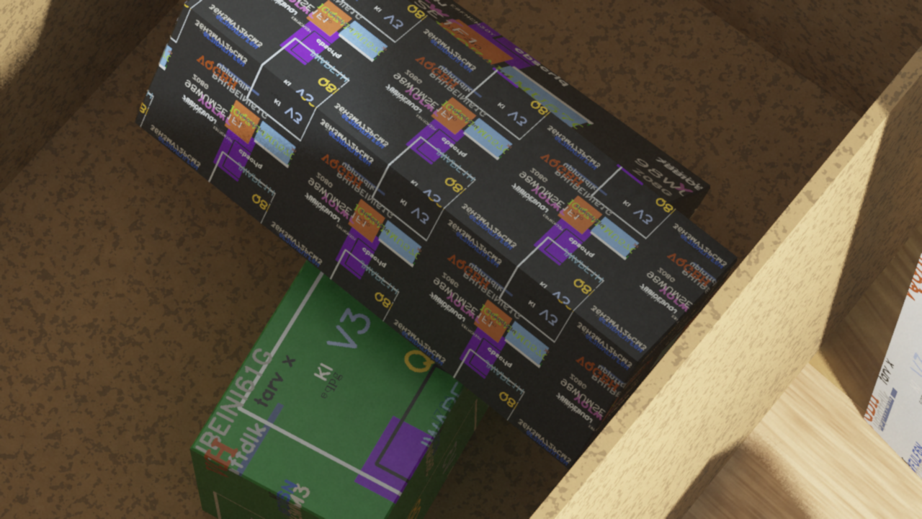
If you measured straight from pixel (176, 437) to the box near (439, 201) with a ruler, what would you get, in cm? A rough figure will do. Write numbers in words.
nineteen centimetres
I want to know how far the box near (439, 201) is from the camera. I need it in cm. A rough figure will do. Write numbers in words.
one hundred seventeen centimetres
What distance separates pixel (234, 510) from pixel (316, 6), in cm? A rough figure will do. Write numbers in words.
twenty centimetres
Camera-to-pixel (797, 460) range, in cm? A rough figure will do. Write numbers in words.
one hundred thirty centimetres
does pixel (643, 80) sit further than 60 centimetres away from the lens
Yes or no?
yes
